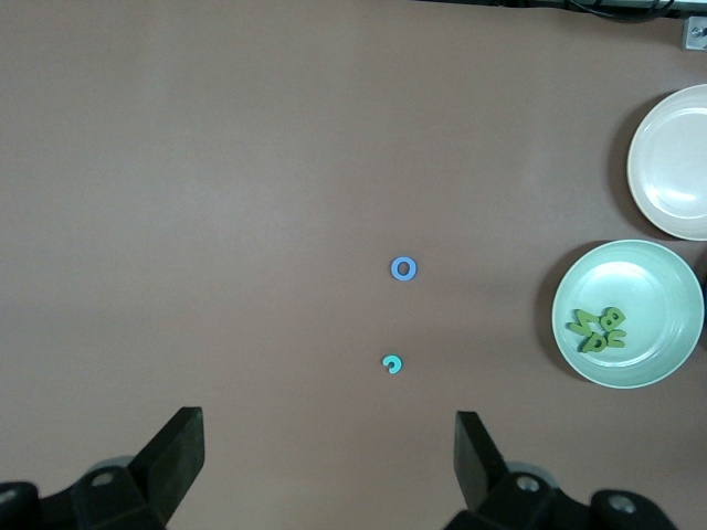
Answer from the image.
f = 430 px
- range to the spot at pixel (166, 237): 58 cm
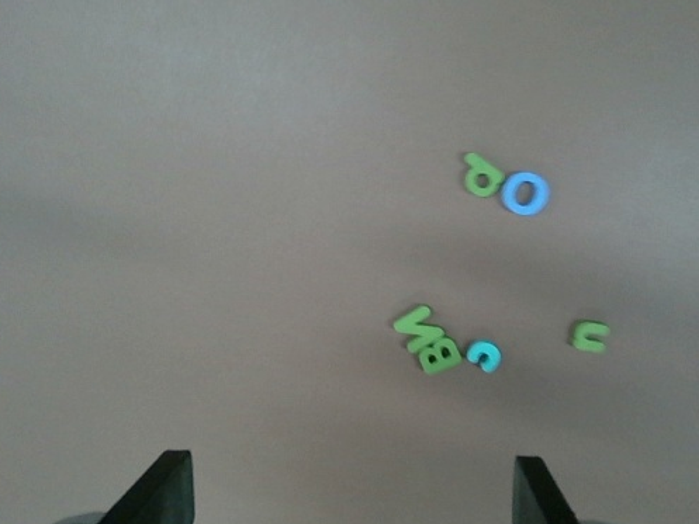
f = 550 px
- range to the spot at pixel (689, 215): 42 cm
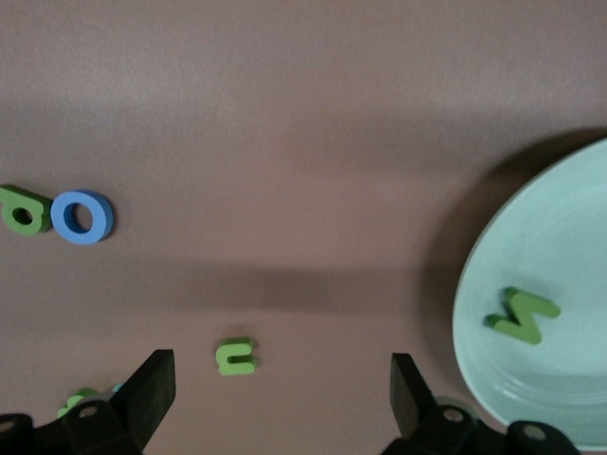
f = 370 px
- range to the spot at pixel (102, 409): 11 cm
